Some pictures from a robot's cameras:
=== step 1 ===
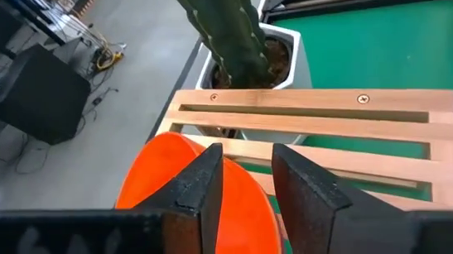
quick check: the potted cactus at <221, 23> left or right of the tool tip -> Left, no doubt.
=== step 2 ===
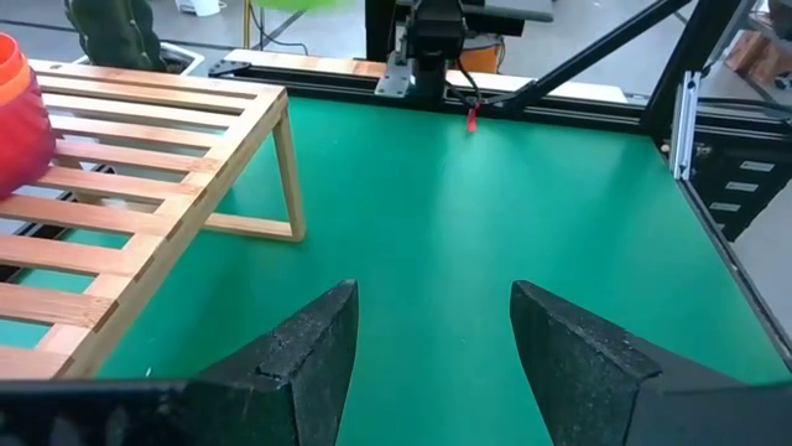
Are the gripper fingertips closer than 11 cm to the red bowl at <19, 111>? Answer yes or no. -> no
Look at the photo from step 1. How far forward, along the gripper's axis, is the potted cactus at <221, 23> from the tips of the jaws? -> 17.6 cm along the approach axis.
